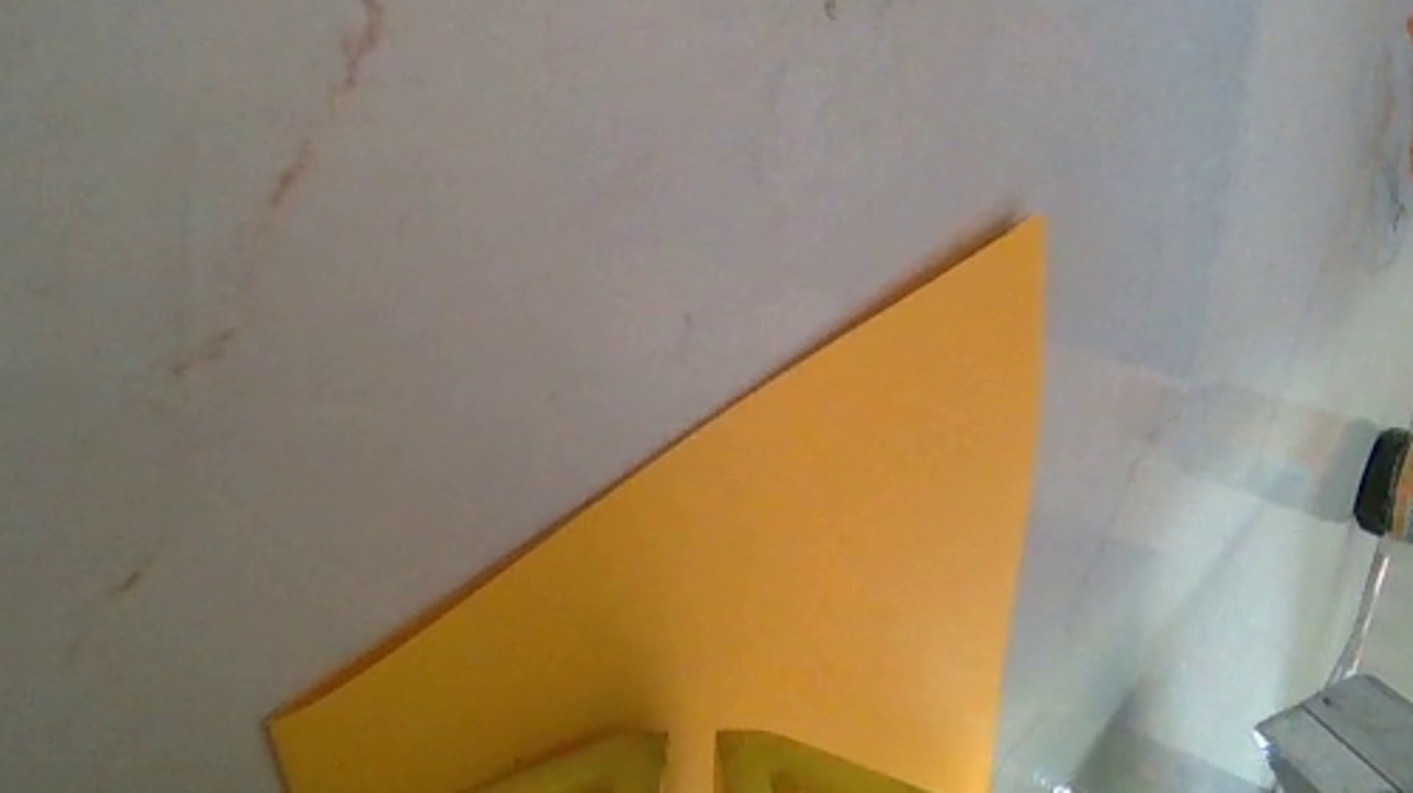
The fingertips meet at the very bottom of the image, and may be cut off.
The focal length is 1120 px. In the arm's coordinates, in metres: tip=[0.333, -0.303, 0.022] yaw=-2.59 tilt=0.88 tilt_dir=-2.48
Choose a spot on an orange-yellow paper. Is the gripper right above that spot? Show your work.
Orange-yellow paper: at (802, 570)
Spot straight below the gripper: (643, 761)
Error right in the image ~ 0.023 m
Error up in the image ~ 0.008 m
Image right, in the arm's axes = (cos(yaw), sin(yaw)) = (cos(-2.59), sin(-2.59)) = (-0.852, -0.524)
Image up, in the arm's axes = (-sin(yaw), cos(yaw)) = (0.524, -0.852)
Move = error right * image right + error up * image up = 0.023 * (-0.852, -0.524) + 0.008 * (0.524, -0.852) = (-0.015, -0.019) m
Target = tip + move = (0.333, -0.303) + (-0.015, -0.019) = (0.318, -0.322) m
Length of the move = sqrt((-0.015)**2 + (-0.019)**2) = 0.024 m
Lined up (within 0.02 m)? 0.024 >= 0.02, so no
